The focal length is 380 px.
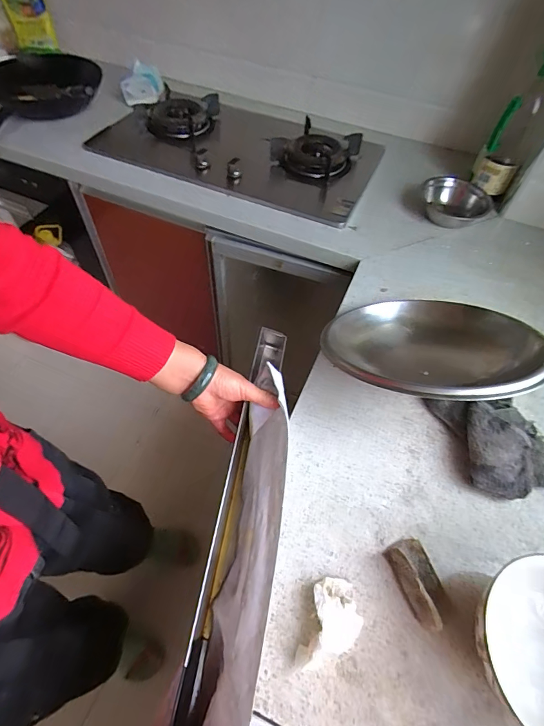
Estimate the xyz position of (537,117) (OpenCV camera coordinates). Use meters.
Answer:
(0.562, -0.521, 0.812)

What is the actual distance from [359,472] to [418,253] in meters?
0.520

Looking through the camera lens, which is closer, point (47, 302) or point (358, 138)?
point (47, 302)

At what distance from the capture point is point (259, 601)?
0.376 meters

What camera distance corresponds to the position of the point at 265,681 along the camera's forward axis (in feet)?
1.319

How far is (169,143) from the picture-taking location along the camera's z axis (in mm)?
1029

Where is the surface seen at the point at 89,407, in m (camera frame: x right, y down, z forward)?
(-0.707, 0.174, 1.488)

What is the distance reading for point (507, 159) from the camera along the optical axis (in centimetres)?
88.0

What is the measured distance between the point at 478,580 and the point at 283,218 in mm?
754

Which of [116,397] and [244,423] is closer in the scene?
[244,423]

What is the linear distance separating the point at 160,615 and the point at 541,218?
1.368 meters

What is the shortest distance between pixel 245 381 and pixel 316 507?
192mm

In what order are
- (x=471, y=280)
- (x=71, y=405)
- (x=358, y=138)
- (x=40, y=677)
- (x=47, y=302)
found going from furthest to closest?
(x=71, y=405)
(x=358, y=138)
(x=471, y=280)
(x=40, y=677)
(x=47, y=302)

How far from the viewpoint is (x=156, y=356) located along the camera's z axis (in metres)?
0.446

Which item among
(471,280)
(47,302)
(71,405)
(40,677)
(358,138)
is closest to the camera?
(47,302)

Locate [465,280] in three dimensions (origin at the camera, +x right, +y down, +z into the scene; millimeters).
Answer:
(390, -167, 774)

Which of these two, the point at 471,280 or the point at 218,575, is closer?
the point at 218,575

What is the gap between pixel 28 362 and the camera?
146.0cm

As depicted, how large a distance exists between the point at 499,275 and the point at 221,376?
65.3 centimetres

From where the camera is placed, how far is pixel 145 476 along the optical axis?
1.411 m

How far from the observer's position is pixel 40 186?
3.395 feet

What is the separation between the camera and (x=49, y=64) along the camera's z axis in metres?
1.132

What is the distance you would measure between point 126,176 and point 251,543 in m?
0.882
